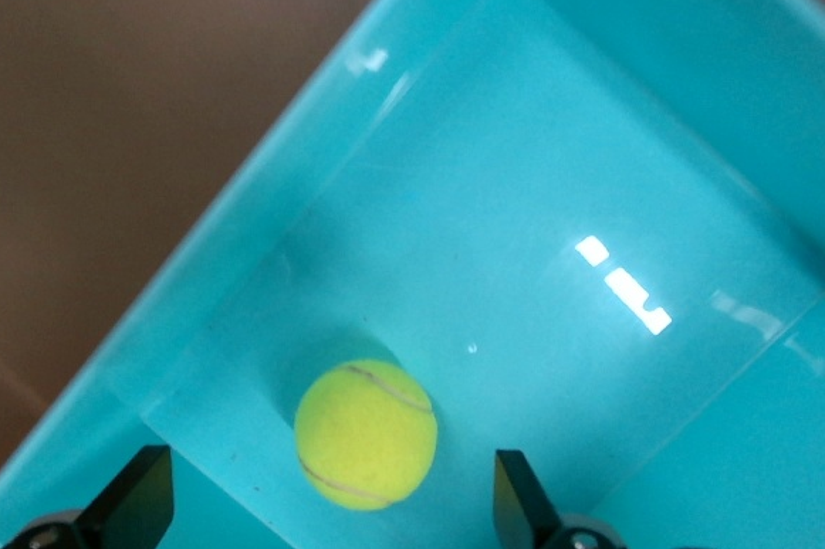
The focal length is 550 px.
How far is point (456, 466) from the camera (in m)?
0.29
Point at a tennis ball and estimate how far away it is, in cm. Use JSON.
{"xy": [365, 423], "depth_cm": 22.6}
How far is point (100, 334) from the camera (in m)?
0.29
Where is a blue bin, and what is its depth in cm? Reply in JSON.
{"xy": [538, 192], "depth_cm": 26.4}
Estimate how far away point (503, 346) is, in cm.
27.7
